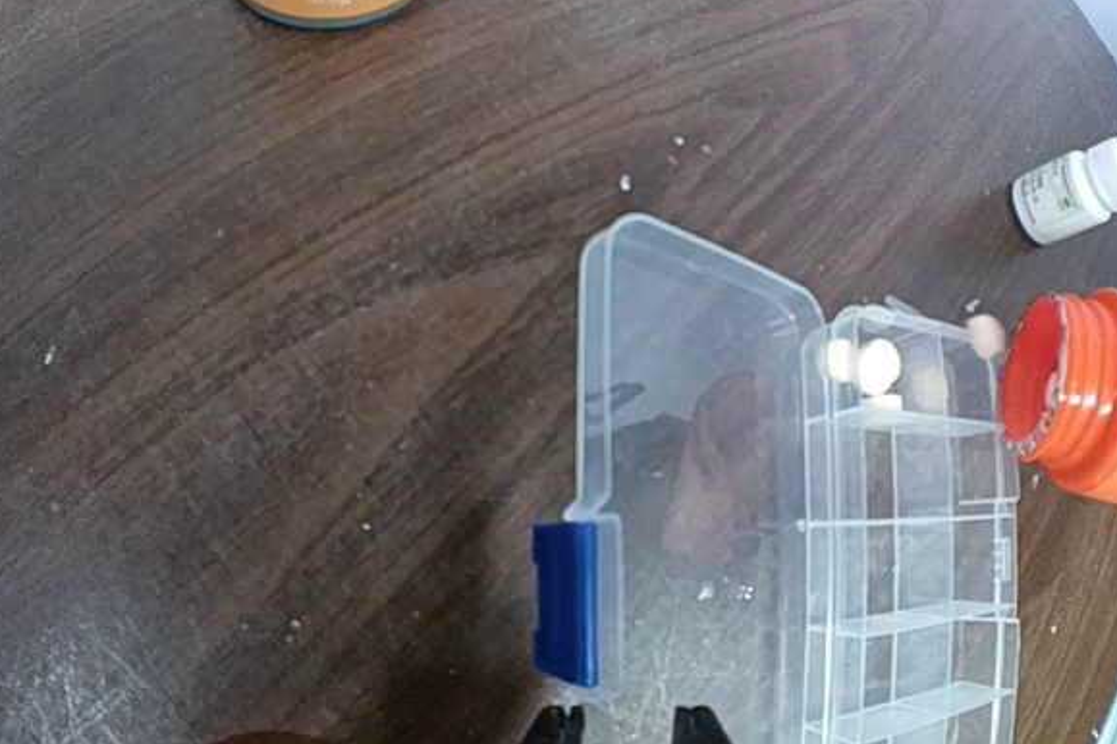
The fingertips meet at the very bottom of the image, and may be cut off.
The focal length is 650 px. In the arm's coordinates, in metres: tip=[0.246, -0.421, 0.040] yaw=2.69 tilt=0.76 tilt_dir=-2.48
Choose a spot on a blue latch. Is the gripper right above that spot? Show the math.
Blue latch: pixel (562, 548)
Going straight down, the gripper lands at: (568, 698)
Offset right in the picture ≈ -0.012 m
Offset up in the picture ≈ 0.030 m
Picture right, in the arm's axes = (cos(yaw), sin(yaw)) = (cos(2.69), sin(2.69)) = (-0.900, 0.436)
Picture up, in the arm's axes = (-sin(yaw), cos(yaw)) = (-0.436, -0.900)
Move = offset right × picture right + offset up × picture up = -0.012 × (-0.900, 0.436) + 0.030 × (-0.436, -0.900) = (-0.002, -0.032) m
New position = tip + move = (0.246, -0.421) + (-0.002, -0.032) = (0.244, -0.453) m
Length of the move = √((-0.002)² + (-0.032)²) = 0.032 m
Lined up (within 0.02 m)? 0.032 ≥ 0.02, so no
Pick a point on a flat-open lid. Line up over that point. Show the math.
Flat-open lid: pixel (695, 451)
Going straight down, the gripper lands at: (568, 698)
Offset right in the picture ≈ 0.026 m
Offset up in the picture ≈ 0.052 m
Picture right, in the arm's axes = (cos(yaw), sin(yaw)) = (cos(2.69), sin(2.69)) = (-0.900, 0.436)
Picture up, in the arm's axes = (-sin(yaw), cos(yaw)) = (-0.436, -0.900)
Move = offset right × picture right + offset up × picture up = 0.026 × (-0.900, 0.436) + 0.052 × (-0.436, -0.900) = (-0.046, -0.035) m
New position = tip + move = (0.246, -0.421) + (-0.046, -0.035) = (0.200, -0.456) m
Length of the move = √((-0.046)² + (-0.035)²) = 0.058 m
Lined up already (within 0.02 m)? 0.058 ≥ 0.02, so no
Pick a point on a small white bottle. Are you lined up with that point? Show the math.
Small white bottle: pixel (1069, 195)
Going straight down, the gripper lands at: (568, 698)
Offset right in the picture ≈ 0.175 m
Offset up in the picture ≈ 0.148 m
Picture right, in the arm's axes = (cos(yaw), sin(yaw)) = (cos(2.69), sin(2.69)) = (-0.900, 0.436)
Picture up, in the arm's axes = (-sin(yaw), cos(yaw)) = (-0.436, -0.900)
Move = offset right × picture right + offset up × picture up = 0.175 × (-0.900, 0.436) + 0.148 × (-0.436, -0.900) = (-0.222, -0.057) m
New position = tip + move = (0.246, -0.421) + (-0.222, -0.057) = (0.024, -0.478) m
Length of the move = √((-0.222)² + (-0.057)²) = 0.229 m
Lined up (within 0.02 m)? 0.229 ≥ 0.02, so no
